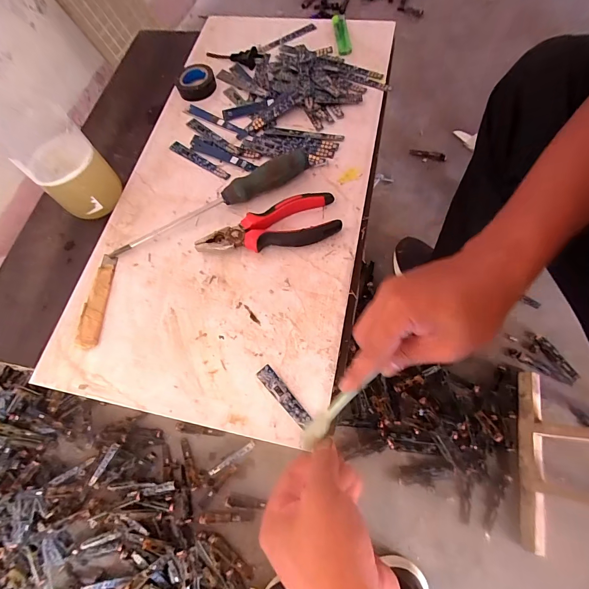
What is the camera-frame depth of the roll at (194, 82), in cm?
48.9
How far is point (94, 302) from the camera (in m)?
0.371
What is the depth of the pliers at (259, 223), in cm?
37.8
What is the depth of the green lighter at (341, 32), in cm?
50.1
